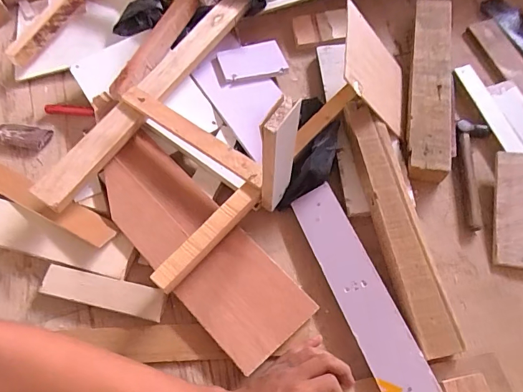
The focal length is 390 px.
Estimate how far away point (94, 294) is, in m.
0.53
